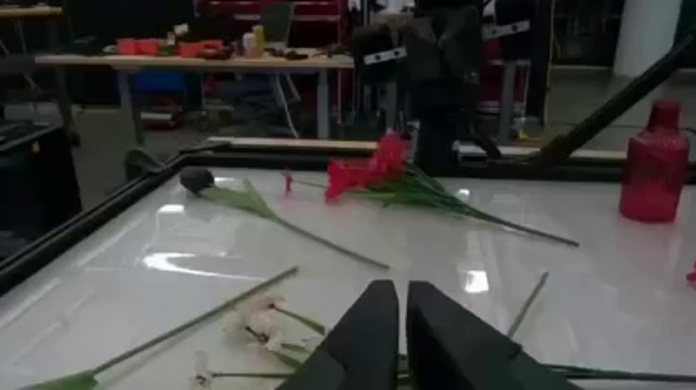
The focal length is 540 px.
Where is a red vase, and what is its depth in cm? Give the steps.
Pixel: (658, 150)
Edges: (647, 222), (666, 102)
Span in pixels = √((666 − 647)² + (222 − 102)²) = 121 px
True span ≈ 13.0 cm
Distance = focal length × true span / span in pixels = 540 × 13.0 / 121 = 58.0 cm
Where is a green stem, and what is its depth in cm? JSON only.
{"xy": [274, 279], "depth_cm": 47.4}
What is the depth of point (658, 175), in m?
0.575
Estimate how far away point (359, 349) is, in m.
0.074
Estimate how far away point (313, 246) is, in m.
0.541
